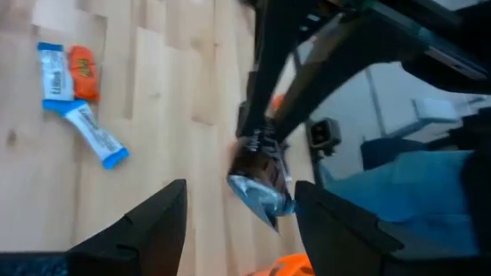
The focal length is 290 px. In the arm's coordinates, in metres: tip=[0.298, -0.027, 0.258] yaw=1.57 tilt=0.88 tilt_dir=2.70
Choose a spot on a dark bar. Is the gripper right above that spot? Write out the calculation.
Dark bar: pixel (260, 170)
Spot straight below the gripper: (242, 192)
Error right in the image ≈ 0.004 m
Error up in the image ≈ 0.007 m
Image right, in the arm's axes = (cos(yaw), sin(yaw)) = (cos(1.57), sin(1.57)) = (0.001, 1.000)
Image up, in the arm's axes = (-sin(yaw), cos(yaw)) = (-1.000, 0.001)
Move = error right × image right + error up × image up = 0.004 × (0.001, 1.000) + 0.007 × (-1.000, 0.001) = (-0.007, 0.004) m
Target = tip + move = (0.298, -0.027) + (-0.007, 0.004) = (0.291, -0.023) m
Distance to move = √((-0.007)² + 0.004²) = 0.008 m
Lined up (within 0.02 m)? 0.008 < 0.02, so yes
